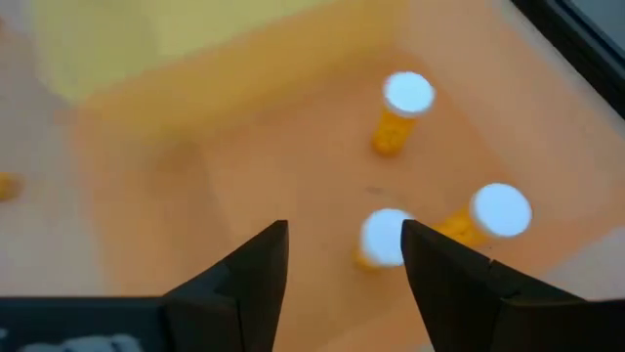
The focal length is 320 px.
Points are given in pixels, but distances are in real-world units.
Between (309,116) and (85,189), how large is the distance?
168 mm

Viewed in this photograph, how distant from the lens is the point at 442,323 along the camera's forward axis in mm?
79

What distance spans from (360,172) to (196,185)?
116 mm

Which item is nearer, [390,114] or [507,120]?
[390,114]

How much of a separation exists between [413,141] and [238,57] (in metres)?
0.134

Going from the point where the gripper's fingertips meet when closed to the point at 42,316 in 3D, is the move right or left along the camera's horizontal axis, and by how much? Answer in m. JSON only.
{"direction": "left", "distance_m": 0.041}

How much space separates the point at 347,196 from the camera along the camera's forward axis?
0.717 ft

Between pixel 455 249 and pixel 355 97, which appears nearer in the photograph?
pixel 455 249

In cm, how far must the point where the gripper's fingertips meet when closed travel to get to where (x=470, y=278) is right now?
4.8

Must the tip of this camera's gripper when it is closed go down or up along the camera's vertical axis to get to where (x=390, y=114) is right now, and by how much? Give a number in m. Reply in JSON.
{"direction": "up", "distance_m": 0.055}

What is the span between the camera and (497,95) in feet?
0.804

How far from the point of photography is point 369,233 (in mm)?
149

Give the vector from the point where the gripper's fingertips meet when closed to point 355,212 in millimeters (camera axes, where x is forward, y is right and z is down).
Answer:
(106, 18, 5)

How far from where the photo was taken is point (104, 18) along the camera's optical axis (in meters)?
0.275

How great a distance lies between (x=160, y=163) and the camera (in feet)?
0.746

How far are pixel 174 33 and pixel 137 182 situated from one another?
13.5 centimetres

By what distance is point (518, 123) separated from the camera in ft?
0.775

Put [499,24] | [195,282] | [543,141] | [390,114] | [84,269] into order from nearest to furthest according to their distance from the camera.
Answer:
[195,282]
[390,114]
[84,269]
[543,141]
[499,24]

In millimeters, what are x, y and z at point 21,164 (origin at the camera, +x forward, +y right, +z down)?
(228, -213, -10)

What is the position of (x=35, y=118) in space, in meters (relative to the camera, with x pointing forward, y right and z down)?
(0.242, -0.215, -0.046)

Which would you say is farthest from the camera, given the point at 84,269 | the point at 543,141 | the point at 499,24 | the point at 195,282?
the point at 499,24

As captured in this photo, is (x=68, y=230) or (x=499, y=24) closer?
(x=68, y=230)

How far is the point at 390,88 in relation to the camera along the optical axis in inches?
6.90

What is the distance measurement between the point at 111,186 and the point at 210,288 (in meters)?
0.204

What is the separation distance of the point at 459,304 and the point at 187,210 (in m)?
0.188

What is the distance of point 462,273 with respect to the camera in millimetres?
69

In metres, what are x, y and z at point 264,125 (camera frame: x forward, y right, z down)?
(0.238, -0.038, -0.039)
